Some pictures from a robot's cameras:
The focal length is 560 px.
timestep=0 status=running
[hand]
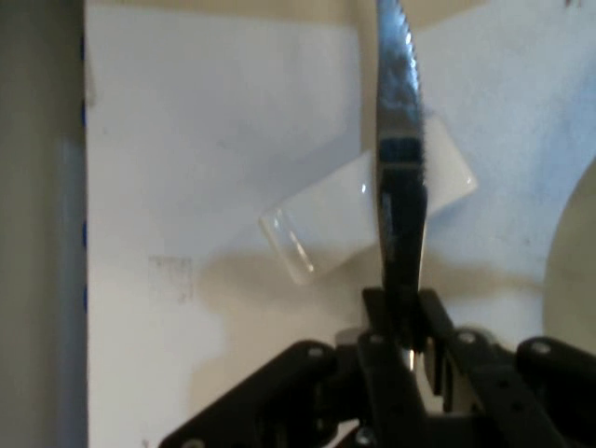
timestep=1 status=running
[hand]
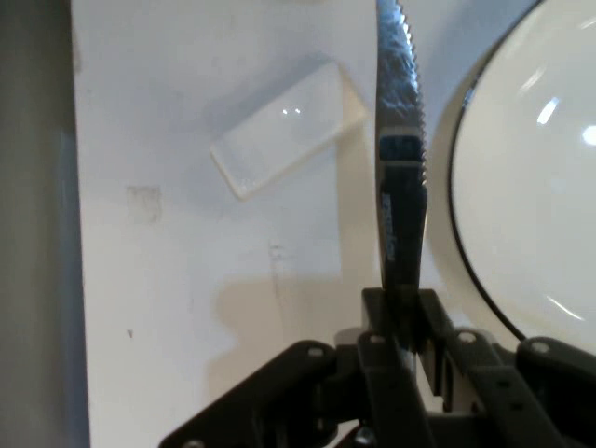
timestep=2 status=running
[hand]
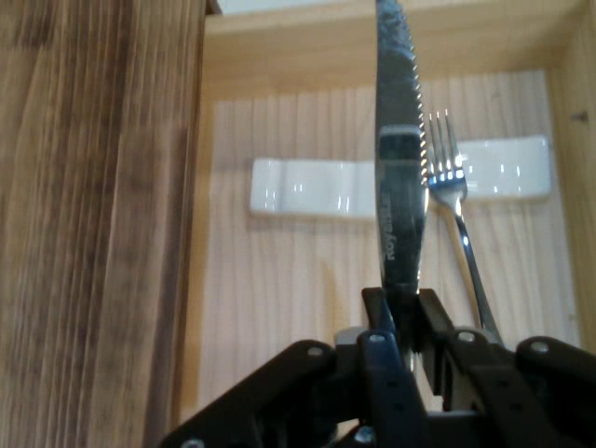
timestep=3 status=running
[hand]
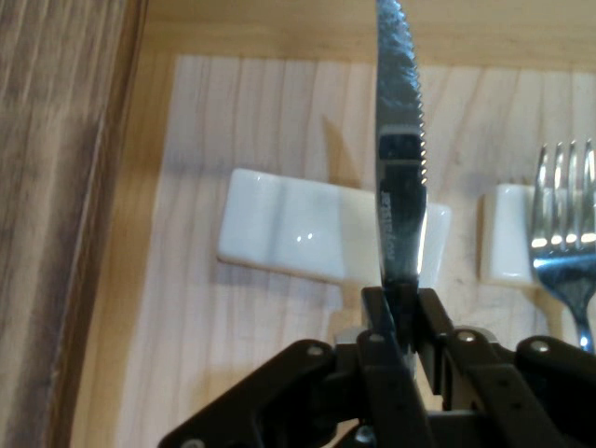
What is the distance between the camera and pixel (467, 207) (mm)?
approximately 272 millimetres

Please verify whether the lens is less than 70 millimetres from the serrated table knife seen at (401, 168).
nope

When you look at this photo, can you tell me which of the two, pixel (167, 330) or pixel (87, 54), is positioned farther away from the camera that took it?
pixel (167, 330)

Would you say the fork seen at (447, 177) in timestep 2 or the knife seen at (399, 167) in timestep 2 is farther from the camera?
the fork

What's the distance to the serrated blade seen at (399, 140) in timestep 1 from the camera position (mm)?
approximately 162 millimetres

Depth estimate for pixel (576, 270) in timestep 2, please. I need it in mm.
approximately 404 millimetres

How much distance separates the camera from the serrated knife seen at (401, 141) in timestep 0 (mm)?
approximately 168 millimetres

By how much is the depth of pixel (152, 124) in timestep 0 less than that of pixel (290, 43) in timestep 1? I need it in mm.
47 millimetres

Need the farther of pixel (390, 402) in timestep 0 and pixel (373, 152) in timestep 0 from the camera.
pixel (373, 152) in timestep 0

